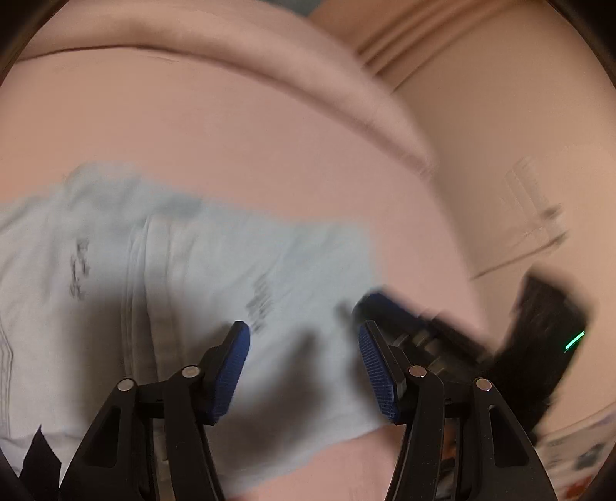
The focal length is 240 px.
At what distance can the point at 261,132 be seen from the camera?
21.1 centimetres

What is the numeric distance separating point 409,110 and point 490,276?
886 mm

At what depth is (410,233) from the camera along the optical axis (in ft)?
1.010

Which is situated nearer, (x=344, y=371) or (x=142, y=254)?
(x=142, y=254)

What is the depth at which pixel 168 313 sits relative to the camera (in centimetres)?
9.7

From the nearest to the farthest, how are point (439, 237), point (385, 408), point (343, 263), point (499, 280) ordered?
point (385, 408)
point (343, 263)
point (439, 237)
point (499, 280)

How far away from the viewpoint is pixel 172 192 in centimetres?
12.4

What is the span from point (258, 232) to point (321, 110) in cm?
30.4

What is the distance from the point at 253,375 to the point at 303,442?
1.98 inches

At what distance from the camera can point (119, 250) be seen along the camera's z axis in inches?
3.55

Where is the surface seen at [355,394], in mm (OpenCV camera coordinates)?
(33, 87, 139)

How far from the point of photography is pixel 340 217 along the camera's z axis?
0.214 m

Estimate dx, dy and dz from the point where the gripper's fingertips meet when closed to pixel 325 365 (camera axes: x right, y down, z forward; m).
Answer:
(0.012, 0.028, 0.007)

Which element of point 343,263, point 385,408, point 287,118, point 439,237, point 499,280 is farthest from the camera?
point 499,280

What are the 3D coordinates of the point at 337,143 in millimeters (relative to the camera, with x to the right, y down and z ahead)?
(42, -166, 298)

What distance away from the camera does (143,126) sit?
0.137 metres

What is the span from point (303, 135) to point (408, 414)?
28.1cm

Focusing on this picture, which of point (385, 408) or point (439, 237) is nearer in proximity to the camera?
point (385, 408)

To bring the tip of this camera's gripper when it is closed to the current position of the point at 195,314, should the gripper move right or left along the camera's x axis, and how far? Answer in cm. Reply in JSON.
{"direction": "left", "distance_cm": 5.4}

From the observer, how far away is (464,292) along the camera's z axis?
1.287 feet

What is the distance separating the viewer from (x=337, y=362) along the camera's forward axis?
0.144 metres

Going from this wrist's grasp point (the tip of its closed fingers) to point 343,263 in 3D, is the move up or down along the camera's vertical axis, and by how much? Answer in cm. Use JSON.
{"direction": "up", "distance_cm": 3.5}

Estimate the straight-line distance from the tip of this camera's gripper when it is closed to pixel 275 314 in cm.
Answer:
1.8

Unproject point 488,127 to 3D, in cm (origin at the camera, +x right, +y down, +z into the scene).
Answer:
(76.7, -57.4, 65.9)

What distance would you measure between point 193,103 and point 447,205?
3.175 ft

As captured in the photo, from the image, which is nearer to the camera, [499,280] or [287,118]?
[287,118]

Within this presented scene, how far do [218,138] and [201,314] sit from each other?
0.489ft
